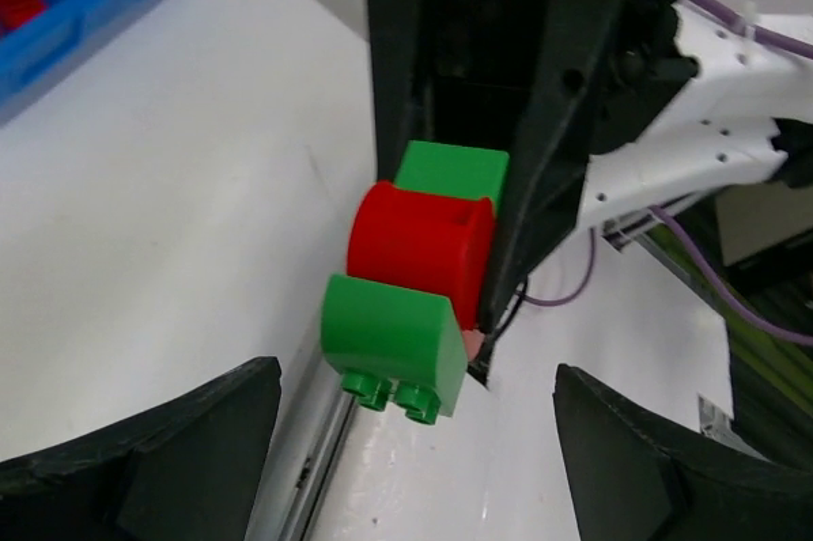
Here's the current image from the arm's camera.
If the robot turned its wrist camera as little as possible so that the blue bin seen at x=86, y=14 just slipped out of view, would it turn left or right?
right

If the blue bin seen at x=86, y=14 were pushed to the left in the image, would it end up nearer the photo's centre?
no

